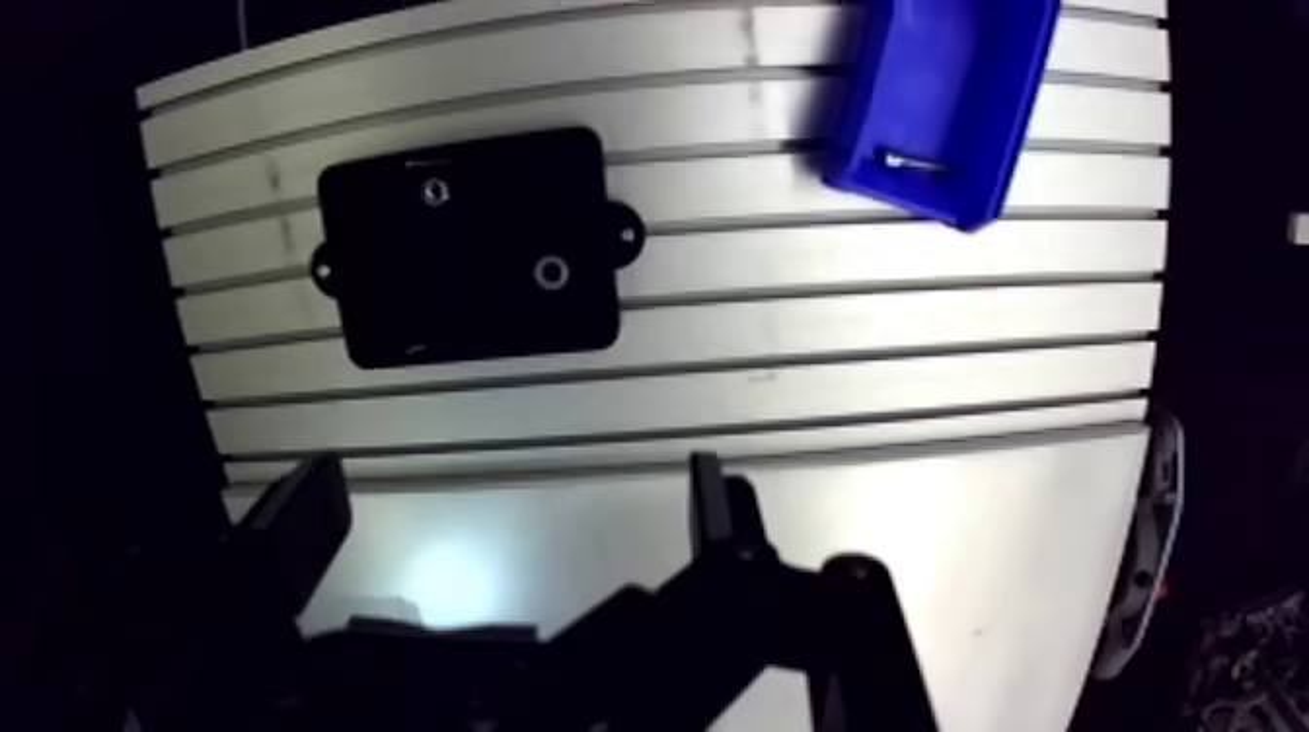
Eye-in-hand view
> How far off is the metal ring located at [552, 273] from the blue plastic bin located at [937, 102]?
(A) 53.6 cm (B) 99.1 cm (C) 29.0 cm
C
